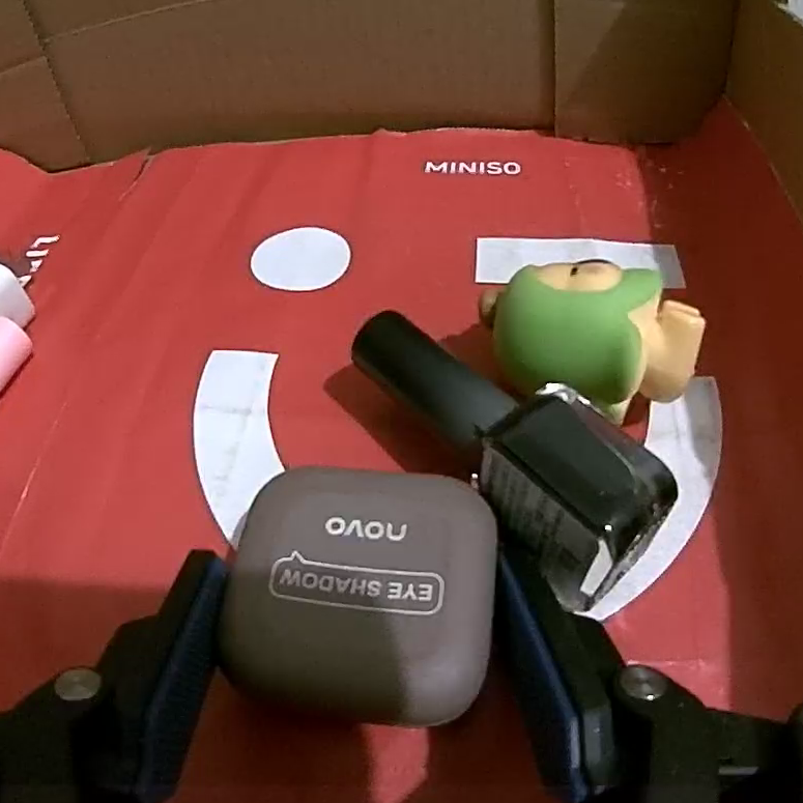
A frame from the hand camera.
**Locate the black bottle first; is the brown eye shadow case at (366, 606) on its left or right side in the image?**
left

**Is a finger opening of 3 inches wide enough for the brown eye shadow case at (366, 606)?**
yes

**The black tube doesn't move. Which way, right or left, does the black bottle need to travel in the image to reach it?**
left

